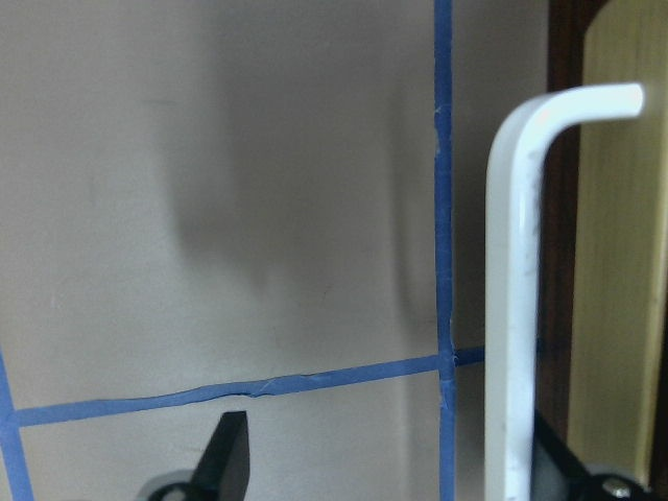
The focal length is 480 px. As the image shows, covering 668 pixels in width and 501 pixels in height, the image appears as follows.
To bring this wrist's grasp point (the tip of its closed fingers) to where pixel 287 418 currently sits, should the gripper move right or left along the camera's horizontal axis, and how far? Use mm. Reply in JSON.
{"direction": "left", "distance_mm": 41}

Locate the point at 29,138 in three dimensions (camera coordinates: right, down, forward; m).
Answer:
(-0.144, -0.054, 0.226)

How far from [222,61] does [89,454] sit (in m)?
0.219

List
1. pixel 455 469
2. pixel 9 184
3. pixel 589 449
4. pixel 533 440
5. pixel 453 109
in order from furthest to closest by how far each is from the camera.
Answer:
1. pixel 455 469
2. pixel 453 109
3. pixel 9 184
4. pixel 589 449
5. pixel 533 440

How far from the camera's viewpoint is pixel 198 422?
0.887 feet

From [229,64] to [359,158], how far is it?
80 mm

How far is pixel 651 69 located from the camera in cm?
13.3

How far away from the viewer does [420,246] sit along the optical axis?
0.904 feet

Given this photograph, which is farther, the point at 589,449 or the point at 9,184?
the point at 9,184

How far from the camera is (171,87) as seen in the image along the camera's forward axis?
0.234 meters

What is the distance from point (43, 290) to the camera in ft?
0.789

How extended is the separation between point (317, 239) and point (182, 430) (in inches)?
5.15

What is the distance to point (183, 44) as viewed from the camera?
23.1 cm

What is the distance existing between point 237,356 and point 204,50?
0.159m

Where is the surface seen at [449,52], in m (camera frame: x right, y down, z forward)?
(0.060, -0.106, 0.257)

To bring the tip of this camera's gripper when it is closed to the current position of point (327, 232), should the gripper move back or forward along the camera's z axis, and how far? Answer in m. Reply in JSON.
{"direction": "forward", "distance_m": 0.103}

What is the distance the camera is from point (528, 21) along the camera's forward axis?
26.2cm

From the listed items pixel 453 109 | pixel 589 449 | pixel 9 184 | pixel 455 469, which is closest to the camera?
pixel 589 449

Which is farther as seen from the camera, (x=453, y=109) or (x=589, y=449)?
(x=453, y=109)

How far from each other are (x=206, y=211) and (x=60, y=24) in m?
0.106

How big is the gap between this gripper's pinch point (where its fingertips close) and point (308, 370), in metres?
0.121

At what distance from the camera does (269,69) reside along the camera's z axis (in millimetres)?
241

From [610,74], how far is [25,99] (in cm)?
24.0

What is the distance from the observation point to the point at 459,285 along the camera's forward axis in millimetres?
285

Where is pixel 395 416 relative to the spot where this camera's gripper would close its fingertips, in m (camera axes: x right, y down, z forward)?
(0.023, 0.043, 0.134)

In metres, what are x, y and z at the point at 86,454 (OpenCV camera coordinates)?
(-0.136, 0.110, 0.262)

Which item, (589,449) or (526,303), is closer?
(526,303)
